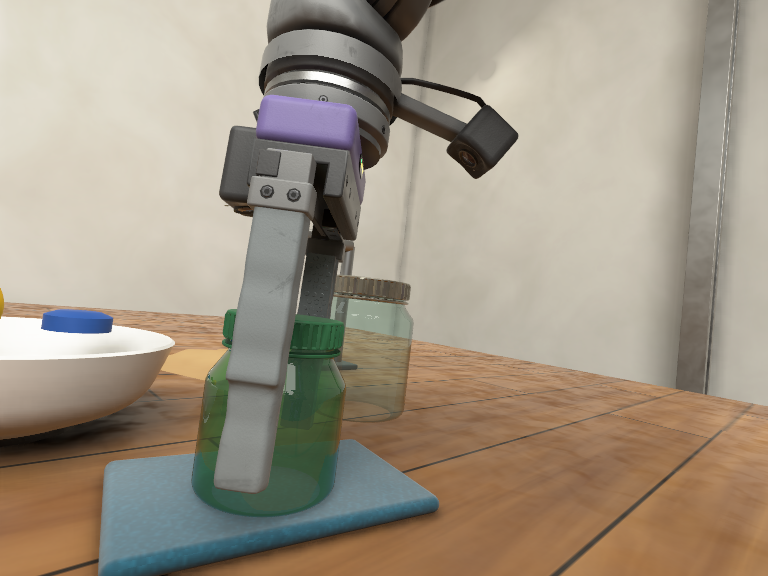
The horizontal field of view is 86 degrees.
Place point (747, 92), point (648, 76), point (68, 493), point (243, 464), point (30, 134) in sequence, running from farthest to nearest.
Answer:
point (648, 76) → point (747, 92) → point (30, 134) → point (68, 493) → point (243, 464)

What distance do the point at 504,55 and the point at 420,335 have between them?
1478mm

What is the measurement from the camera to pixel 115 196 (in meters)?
1.409

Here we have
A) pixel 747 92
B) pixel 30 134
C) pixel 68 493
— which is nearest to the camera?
pixel 68 493

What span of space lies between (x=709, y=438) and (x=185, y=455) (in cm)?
49.5

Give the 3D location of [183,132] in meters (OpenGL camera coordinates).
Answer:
(-0.752, 0.584, -1.549)

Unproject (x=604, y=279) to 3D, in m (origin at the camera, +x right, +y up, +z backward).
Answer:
(0.855, 0.033, -1.601)

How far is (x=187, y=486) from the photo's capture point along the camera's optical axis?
0.603 feet

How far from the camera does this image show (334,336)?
183mm

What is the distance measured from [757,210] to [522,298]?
828 millimetres

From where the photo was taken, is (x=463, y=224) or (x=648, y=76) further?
(x=463, y=224)

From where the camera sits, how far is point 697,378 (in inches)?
49.57

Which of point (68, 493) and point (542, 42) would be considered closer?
point (68, 493)

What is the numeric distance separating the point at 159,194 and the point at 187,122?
29.9 cm

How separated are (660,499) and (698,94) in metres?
1.721

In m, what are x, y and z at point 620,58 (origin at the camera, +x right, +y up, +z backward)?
(0.946, 0.918, -1.651)

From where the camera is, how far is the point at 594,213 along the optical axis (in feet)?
5.431

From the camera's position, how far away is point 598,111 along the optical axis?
5.542ft

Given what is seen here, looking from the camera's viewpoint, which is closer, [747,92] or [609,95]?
[747,92]

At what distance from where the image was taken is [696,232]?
4.271 ft

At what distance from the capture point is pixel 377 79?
186mm

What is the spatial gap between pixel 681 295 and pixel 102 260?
6.485 ft

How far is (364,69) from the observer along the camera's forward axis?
0.178m
